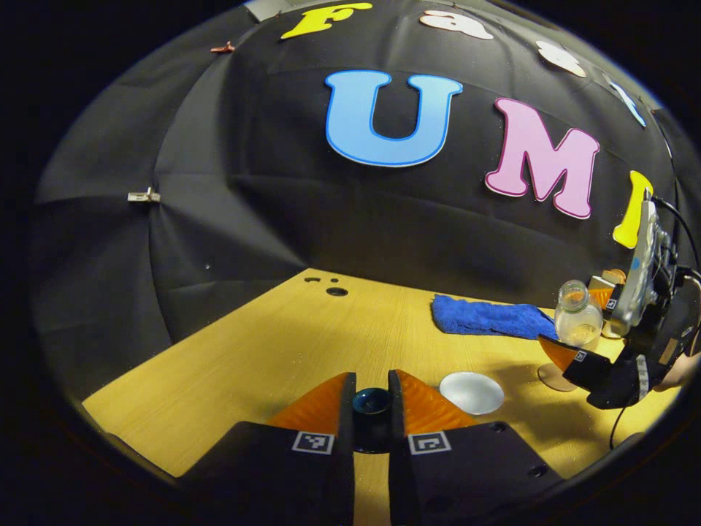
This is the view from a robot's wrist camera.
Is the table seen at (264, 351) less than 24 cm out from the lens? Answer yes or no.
No.

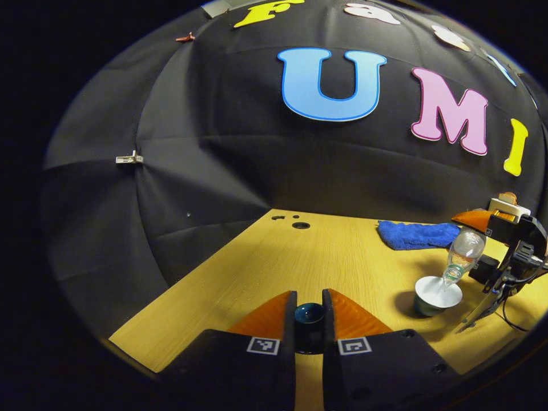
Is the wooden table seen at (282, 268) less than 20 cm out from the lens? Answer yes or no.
No.

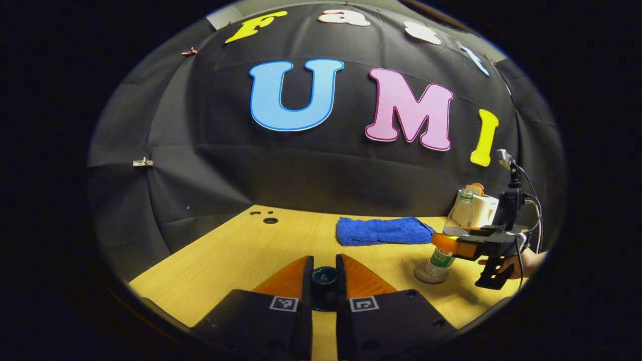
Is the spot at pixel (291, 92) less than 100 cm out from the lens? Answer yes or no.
Yes.

